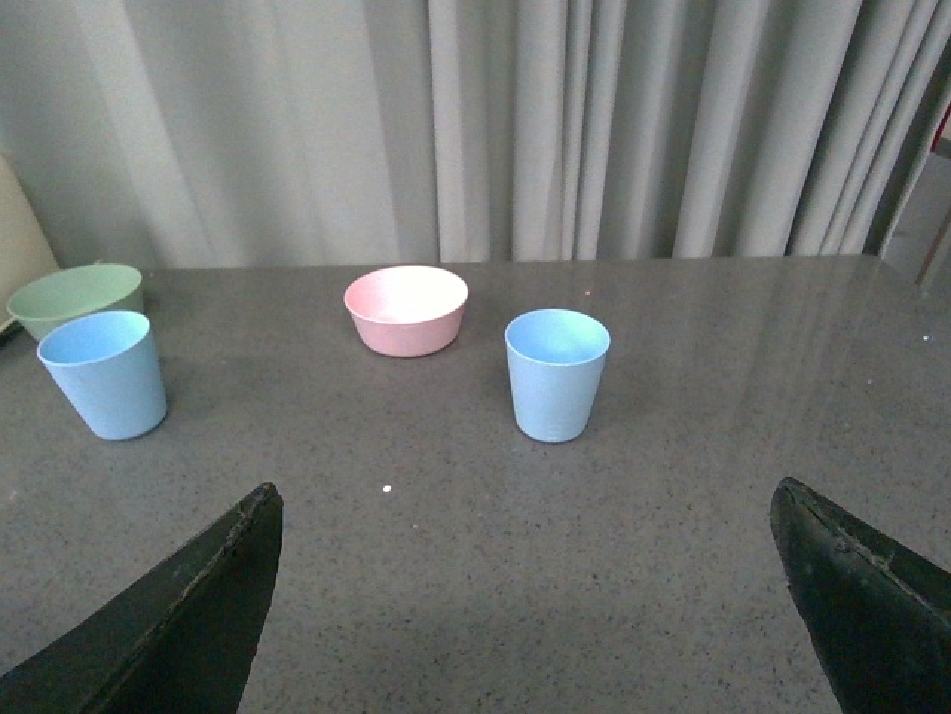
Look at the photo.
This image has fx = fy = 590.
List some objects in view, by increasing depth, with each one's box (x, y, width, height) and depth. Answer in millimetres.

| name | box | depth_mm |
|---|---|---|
| light blue cup | [37, 311, 129, 129] | 422 |
| light blue cup | [505, 309, 106, 134] | 479 |
| green bowl | [7, 263, 137, 78] | 614 |
| pink bowl | [343, 265, 125, 92] | 630 |

